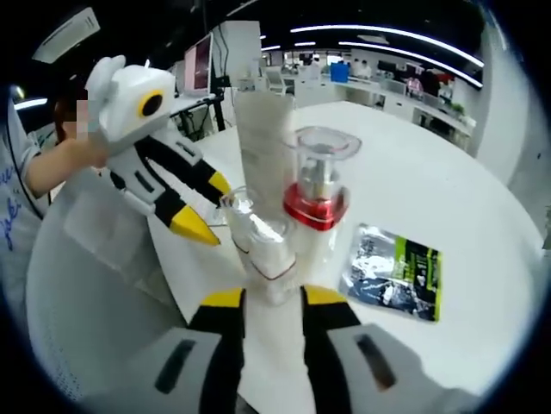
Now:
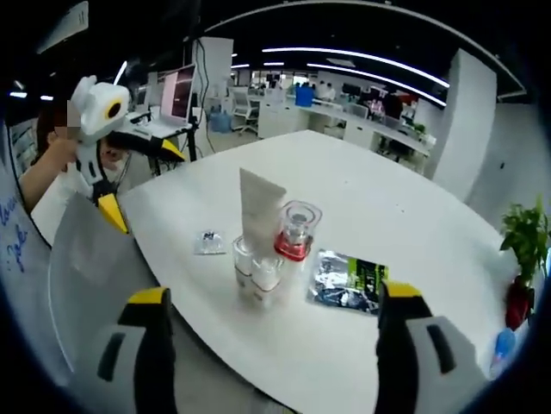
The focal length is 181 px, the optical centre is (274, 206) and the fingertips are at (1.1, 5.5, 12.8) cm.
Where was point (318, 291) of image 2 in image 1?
[354, 281]
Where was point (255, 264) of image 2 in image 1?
[252, 233]
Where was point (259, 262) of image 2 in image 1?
[258, 229]
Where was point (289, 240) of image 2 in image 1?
[308, 192]
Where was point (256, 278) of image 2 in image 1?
[255, 256]
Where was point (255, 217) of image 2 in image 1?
[256, 160]
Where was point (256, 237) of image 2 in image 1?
[258, 191]
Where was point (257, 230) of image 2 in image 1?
[260, 180]
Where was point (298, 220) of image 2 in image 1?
[320, 151]
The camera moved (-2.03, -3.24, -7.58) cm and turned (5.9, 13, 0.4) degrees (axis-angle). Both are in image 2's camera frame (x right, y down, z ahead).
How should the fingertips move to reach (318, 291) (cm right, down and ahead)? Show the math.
Match in image 1: (354, 281)
Lens distortion: too large to triangulate
Depth by eye ≈ 26.9 cm
Right of the camera ≈ 7.3 cm
Down from the camera ≈ 14.0 cm
From the fingertips = (right, down, depth) - fingertips = (7.3, 14.0, 26.9) - (1.1, 5.5, 12.8) = (6.2, 8.5, 14.1) cm
Between the fingers? no
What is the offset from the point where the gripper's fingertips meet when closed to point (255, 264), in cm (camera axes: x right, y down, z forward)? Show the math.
Match in image 1: (252, 233)
Lens distortion: small
Without the rotation = (252, 233) rotated by (-5.9, -13, -0.4) degrees = (208, 255)
Disparity in x = 208 - 255 = -47 px
Pixels from centre = 208 - 274 = -66 px
Depth = (focal length × move right - pixels from centre × move ahead) / disparity = (181 × (-2.03) - (-66) × (-7.58)) / (-47) = (-367.43 - 500.28) / (-47) = -867.71 / (-47) = 18.5 cm
Right of the camera ≈ -2.0 cm
Down from the camera ≈ 6.1 cm
From the fingertips = (right, down, depth) - fingertips = (-2.0, 6.1, 18.5) - (1.1, 5.5, 12.8) = (-3.1, 0.6, 5.7) cm
Between the fingers? no
